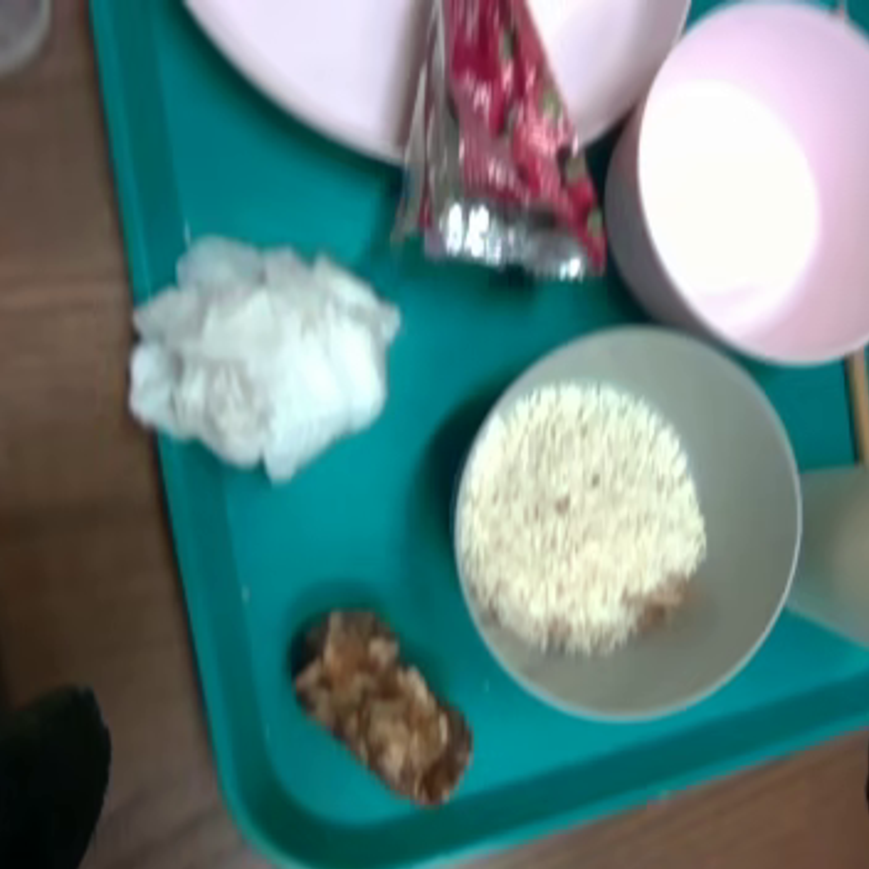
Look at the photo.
Teleop check — nudging the hand 30 cm forward, would it still be short of the red wrapper? (yes/no) No
What horizontal-and-vertical displacement aligns the gripper with the white plate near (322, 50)? 5.4 cm left, then 7.4 cm up
How far left/right must the TCP travel to sit in line with the teal tray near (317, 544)? 5.7 cm left
which direction should the robot hand go, and how much, to face the white tissue straight on 6.2 cm left, then 0.1 cm up
